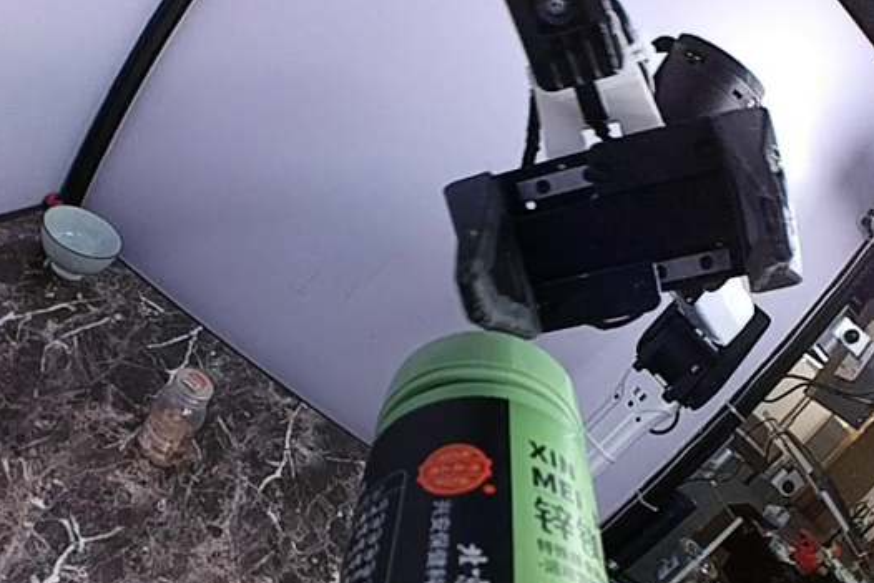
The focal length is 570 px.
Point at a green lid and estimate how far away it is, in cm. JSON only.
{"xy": [479, 357], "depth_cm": 12.4}
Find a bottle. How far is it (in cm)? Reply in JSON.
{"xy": [176, 416], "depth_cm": 47.7}
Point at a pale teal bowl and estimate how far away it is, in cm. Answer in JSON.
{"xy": [80, 241], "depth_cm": 59.3}
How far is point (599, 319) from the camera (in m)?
0.219
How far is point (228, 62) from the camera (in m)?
0.674
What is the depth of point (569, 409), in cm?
12.2
